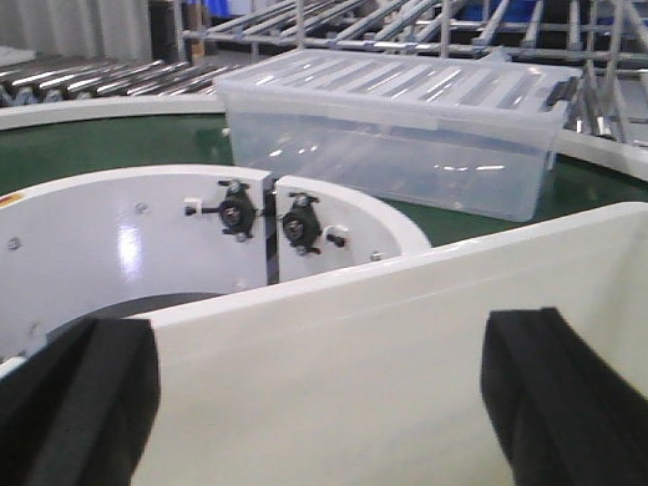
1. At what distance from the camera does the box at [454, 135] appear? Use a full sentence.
The camera sees the box at [454, 135] at a depth of 90.7 cm.
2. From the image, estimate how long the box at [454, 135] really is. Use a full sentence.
The longest measurement of the box at [454, 135] is around 53.6 cm.
